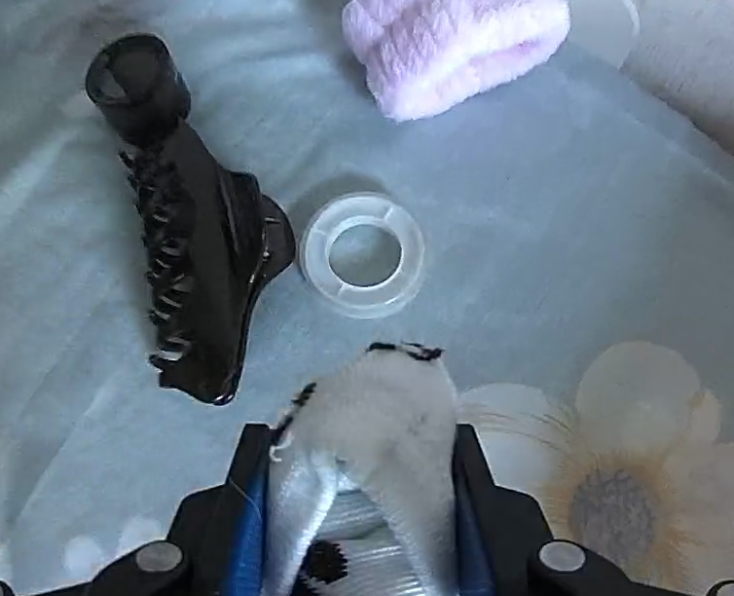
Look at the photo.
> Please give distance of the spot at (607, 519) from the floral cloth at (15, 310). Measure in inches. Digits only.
8.7
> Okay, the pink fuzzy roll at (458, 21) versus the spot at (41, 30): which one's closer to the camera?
pink fuzzy roll at (458, 21)
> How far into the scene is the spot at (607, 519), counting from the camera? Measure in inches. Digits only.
6.7
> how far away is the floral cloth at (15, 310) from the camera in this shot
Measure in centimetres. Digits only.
19.7
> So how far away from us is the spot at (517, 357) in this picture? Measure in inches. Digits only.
7.3
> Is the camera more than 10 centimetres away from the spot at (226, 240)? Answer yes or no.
Yes.
